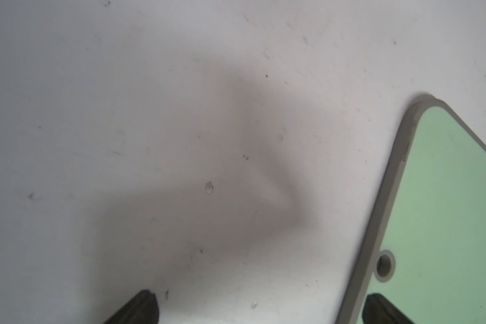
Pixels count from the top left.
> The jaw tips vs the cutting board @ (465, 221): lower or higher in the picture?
Lower.
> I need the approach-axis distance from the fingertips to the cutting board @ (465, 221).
About 2.9 in.
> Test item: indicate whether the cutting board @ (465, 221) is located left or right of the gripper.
Right.
